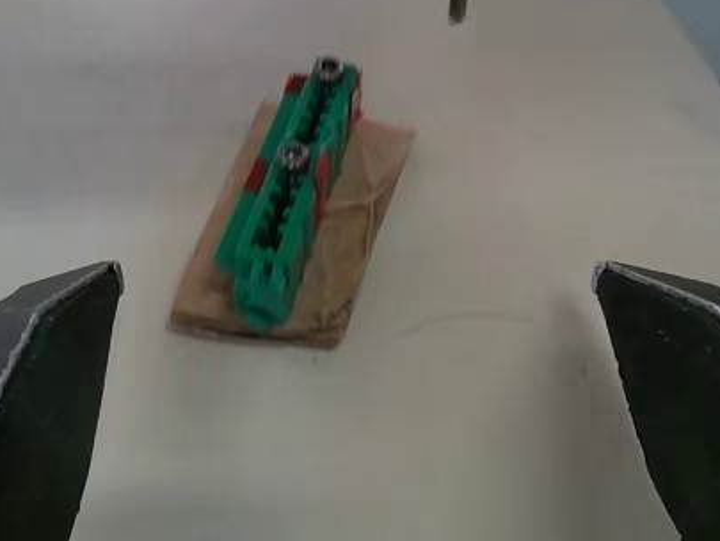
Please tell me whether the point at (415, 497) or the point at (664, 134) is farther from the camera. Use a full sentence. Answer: Seen from the camera, of the point at (415, 497) and the point at (664, 134) the further one is the point at (664, 134).
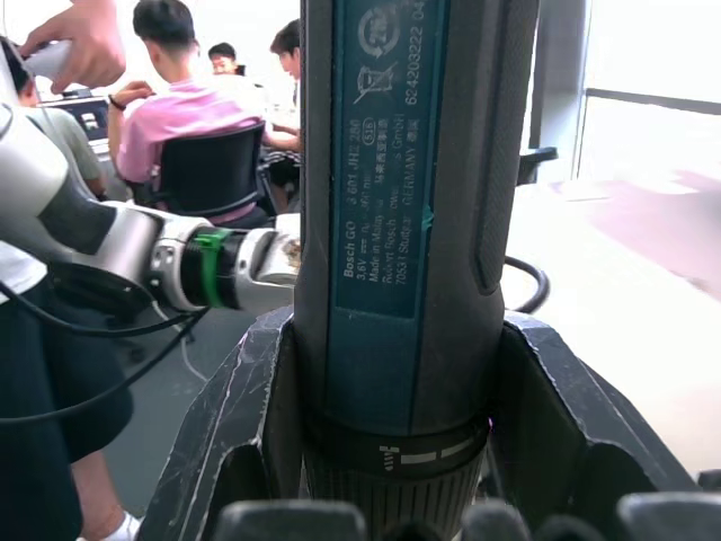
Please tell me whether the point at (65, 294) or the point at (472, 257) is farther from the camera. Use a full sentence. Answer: Seen from the camera, of the point at (65, 294) and the point at (472, 257) the further one is the point at (65, 294).
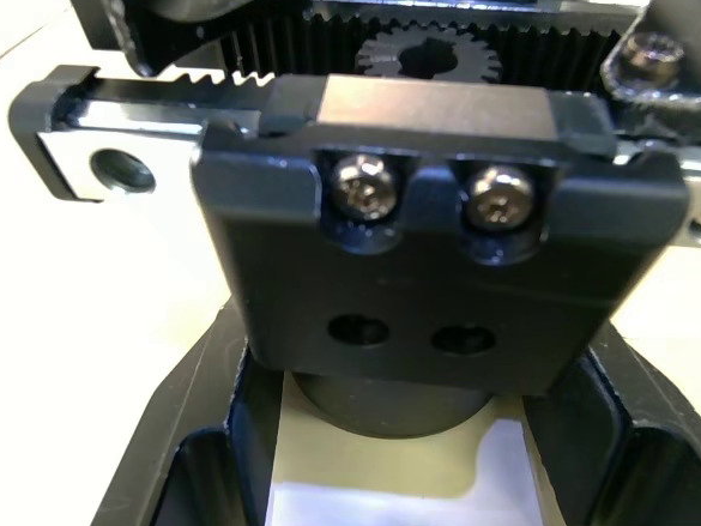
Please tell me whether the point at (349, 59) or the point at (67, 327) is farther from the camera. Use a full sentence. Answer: Seen from the camera, of the point at (349, 59) and the point at (67, 327) the further one is the point at (67, 327).
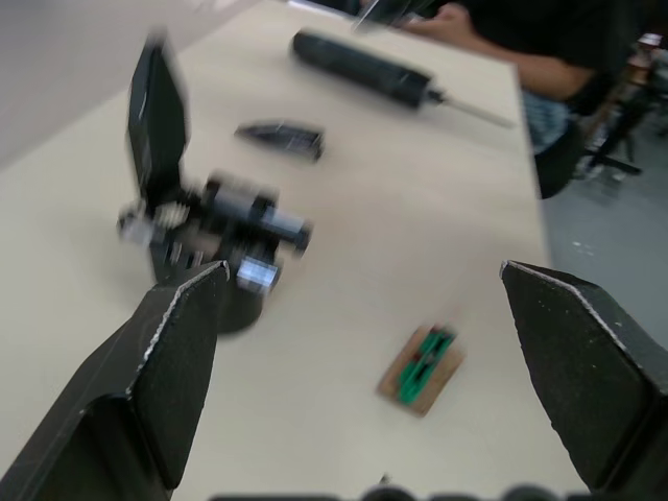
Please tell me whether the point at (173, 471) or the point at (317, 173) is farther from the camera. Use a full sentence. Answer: Seen from the camera, of the point at (173, 471) and the point at (317, 173) the further one is the point at (317, 173).
